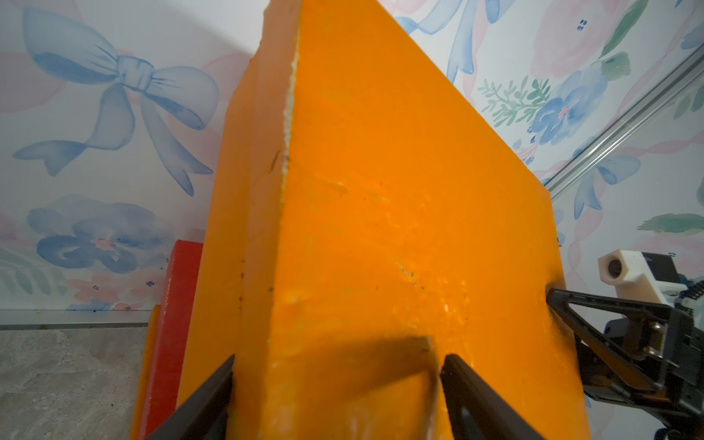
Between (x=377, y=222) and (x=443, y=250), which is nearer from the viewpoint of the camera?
(x=377, y=222)

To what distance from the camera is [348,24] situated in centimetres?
9.9

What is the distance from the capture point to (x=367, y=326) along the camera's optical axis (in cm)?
8.0

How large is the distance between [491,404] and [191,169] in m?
0.366

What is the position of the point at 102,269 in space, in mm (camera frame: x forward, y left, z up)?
(365, 363, -63)

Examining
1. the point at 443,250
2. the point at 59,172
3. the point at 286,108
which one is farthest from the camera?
the point at 59,172

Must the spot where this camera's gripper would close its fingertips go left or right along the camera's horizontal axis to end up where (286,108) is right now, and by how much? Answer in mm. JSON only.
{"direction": "left", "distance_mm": 19}

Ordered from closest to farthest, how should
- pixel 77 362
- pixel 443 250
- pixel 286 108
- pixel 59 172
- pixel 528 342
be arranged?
1. pixel 286 108
2. pixel 443 250
3. pixel 528 342
4. pixel 59 172
5. pixel 77 362

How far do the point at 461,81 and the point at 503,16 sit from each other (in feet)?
0.254

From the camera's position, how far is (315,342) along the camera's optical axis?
0.068 m

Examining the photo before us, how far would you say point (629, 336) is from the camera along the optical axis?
20.9cm

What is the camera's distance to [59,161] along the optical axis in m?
0.267

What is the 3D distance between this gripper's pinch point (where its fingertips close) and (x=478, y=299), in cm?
8.0

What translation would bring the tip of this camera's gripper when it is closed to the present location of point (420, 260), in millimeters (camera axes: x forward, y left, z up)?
(8, -30, 36)

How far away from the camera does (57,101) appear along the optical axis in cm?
23.7

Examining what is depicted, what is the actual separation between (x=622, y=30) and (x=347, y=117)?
0.556 metres

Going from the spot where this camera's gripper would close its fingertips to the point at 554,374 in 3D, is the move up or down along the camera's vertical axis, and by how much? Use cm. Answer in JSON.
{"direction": "down", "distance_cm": 6.5}

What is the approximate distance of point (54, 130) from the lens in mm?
249

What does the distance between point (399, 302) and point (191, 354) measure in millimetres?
90

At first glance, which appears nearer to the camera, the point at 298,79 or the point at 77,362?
the point at 298,79

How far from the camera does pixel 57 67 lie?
22.3 cm

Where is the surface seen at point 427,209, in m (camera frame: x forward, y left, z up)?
(0.113, -0.037, 0.006)

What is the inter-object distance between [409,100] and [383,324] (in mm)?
96

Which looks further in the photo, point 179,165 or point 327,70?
point 179,165

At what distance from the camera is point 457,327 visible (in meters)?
0.113

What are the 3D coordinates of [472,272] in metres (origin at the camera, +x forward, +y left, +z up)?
(0.132, -0.067, -0.024)

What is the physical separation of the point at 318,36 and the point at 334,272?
77mm
